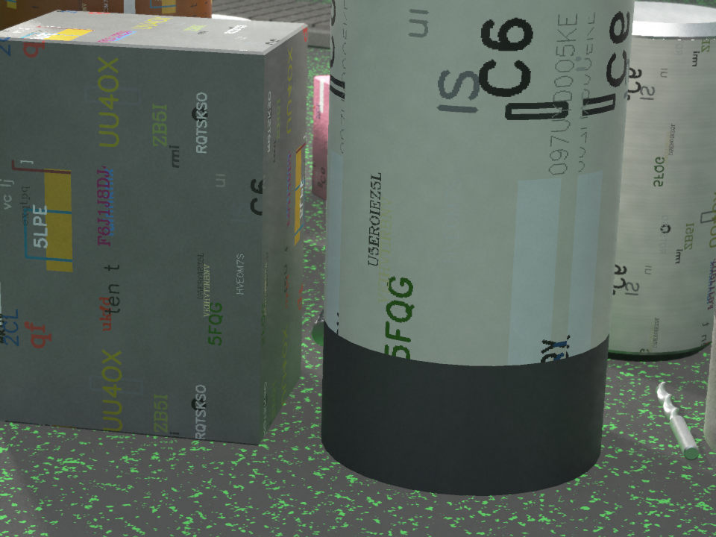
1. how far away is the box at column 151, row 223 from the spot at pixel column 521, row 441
128 millimetres
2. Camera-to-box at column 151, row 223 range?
506 millimetres
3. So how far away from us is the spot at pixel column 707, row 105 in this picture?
582 millimetres
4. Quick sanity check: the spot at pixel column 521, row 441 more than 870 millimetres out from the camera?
nope
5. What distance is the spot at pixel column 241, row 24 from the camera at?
538 millimetres
